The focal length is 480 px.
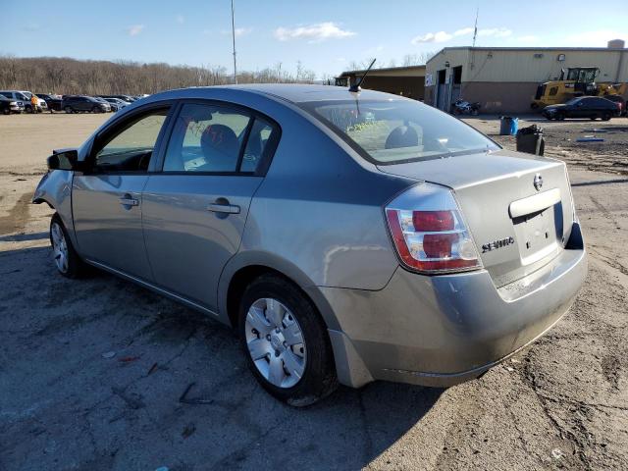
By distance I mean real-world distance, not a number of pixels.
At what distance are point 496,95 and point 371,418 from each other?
5024 cm

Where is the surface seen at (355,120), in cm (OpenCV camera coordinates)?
(25, -69, 287)

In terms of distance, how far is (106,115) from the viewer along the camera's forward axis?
152 ft

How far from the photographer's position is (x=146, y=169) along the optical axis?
3.47 metres

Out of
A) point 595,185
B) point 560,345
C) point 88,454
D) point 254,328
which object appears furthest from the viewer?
point 595,185

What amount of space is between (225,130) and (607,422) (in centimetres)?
274

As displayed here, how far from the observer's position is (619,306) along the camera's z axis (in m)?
3.95

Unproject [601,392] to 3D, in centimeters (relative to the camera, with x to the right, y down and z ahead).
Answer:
(167, 92, 280)

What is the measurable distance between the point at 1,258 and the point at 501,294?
5379mm

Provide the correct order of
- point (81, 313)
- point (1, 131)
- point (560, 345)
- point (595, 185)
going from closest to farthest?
point (560, 345) → point (81, 313) → point (595, 185) → point (1, 131)

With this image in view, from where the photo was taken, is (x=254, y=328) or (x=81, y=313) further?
(x=81, y=313)

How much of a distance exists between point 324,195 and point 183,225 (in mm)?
1147

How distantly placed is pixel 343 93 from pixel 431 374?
1.98 m

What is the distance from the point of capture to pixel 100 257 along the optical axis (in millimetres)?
4102

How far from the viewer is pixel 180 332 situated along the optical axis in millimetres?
3668

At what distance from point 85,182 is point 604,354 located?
415cm

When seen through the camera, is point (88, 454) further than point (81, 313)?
No

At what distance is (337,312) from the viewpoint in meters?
2.34

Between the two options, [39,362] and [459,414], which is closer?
[459,414]

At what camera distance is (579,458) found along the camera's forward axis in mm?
2305

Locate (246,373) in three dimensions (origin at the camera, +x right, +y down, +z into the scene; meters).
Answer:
(-0.43, 0.89, 3.10)

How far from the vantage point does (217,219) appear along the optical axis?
2.84 m

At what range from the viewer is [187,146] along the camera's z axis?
323 cm
